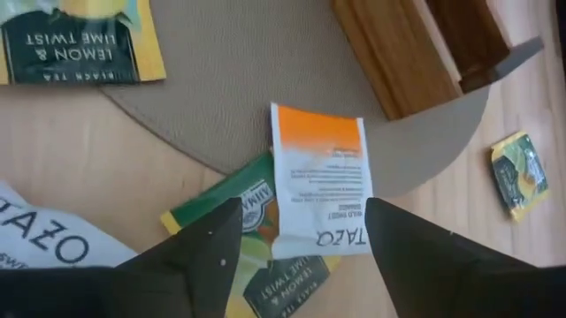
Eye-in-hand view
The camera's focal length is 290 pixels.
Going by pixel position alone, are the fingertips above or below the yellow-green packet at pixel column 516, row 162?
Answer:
Below
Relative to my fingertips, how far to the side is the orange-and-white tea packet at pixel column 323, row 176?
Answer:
Right 12 mm
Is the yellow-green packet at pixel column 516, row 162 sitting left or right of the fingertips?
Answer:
Right
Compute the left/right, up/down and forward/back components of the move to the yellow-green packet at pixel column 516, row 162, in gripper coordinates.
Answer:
Right 196 mm / down 33 mm / forward 137 mm
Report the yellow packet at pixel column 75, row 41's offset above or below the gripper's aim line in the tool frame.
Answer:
Up 61 mm
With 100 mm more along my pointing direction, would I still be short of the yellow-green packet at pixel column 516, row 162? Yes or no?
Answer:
Yes
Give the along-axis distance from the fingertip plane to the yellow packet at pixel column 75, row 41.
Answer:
26 mm
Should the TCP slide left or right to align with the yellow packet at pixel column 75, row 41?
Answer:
Left
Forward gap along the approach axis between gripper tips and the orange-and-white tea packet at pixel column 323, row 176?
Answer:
44 mm
